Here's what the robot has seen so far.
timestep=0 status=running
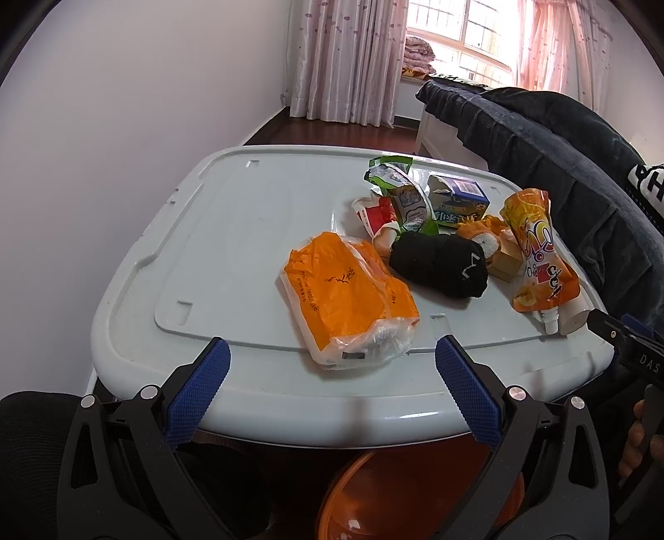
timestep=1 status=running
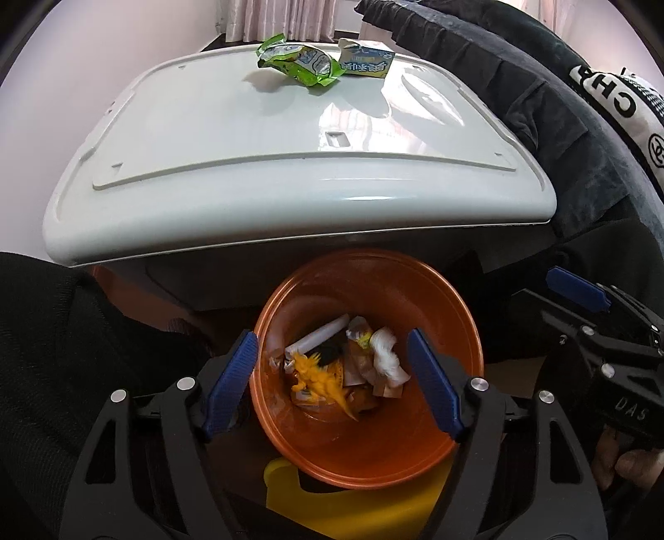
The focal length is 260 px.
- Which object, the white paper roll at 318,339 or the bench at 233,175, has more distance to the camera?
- Ranking the white paper roll at 318,339 and the bench at 233,175 by depth, the farther comes out as the white paper roll.
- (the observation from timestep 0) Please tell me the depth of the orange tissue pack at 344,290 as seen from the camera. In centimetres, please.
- The orange tissue pack at 344,290 has a depth from the camera of 18.5 centimetres.
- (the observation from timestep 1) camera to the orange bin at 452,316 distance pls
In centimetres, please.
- The estimated depth of the orange bin at 452,316 from the camera is 26.5 centimetres.
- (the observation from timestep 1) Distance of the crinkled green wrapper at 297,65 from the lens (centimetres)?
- In camera coordinates, the crinkled green wrapper at 297,65 has a depth of 24.5 centimetres.
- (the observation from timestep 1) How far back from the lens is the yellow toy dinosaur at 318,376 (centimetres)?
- The estimated depth of the yellow toy dinosaur at 318,376 from the camera is 37.8 centimetres.
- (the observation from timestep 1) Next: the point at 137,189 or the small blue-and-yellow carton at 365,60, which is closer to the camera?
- For the point at 137,189 versus the small blue-and-yellow carton at 365,60, closer to the camera is the point at 137,189.
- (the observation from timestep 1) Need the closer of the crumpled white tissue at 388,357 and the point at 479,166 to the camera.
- When the crumpled white tissue at 388,357 and the point at 479,166 are compared by distance to the camera, the closer is the point at 479,166.
